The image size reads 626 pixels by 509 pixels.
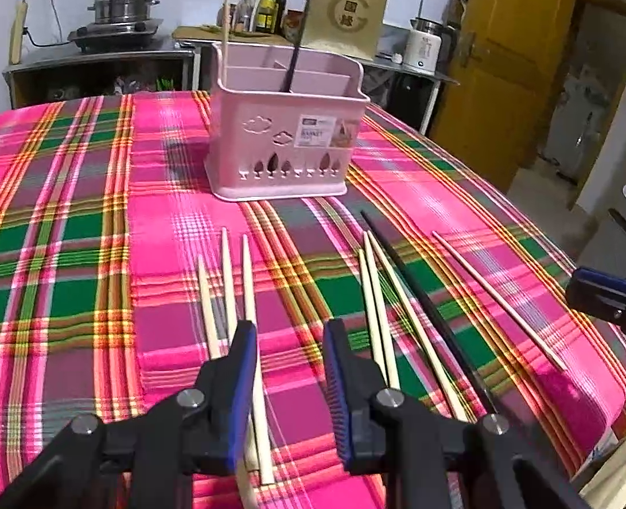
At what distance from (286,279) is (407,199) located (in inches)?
8.13

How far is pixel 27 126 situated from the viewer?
15.06 inches

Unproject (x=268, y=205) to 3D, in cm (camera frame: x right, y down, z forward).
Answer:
(-4.3, -4.8, 33.8)

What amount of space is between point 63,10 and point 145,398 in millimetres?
1772

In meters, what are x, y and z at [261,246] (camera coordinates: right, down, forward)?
(-0.042, -0.007, 0.291)

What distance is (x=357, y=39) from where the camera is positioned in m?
1.150

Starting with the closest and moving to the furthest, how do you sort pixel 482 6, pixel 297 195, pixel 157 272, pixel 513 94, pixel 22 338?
pixel 22 338 < pixel 157 272 < pixel 297 195 < pixel 482 6 < pixel 513 94

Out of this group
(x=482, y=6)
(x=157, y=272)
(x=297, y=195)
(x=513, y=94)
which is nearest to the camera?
(x=157, y=272)

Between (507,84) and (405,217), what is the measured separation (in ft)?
5.605

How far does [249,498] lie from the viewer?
0.468 feet

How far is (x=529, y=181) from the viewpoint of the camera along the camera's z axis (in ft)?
9.147

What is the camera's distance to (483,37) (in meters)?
1.292

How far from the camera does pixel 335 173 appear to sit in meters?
0.368

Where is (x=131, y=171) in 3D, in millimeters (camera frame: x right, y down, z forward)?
(-195, -88, 337)

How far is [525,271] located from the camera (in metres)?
0.345

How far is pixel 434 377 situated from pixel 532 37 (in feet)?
6.541

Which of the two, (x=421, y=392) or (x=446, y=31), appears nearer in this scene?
(x=421, y=392)

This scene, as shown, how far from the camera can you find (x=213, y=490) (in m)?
0.143

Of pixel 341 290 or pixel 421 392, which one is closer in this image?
pixel 421 392

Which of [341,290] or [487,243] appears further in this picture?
[487,243]

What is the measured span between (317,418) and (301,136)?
24.4cm

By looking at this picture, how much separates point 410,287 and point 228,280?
0.149m

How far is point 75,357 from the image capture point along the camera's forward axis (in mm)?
175
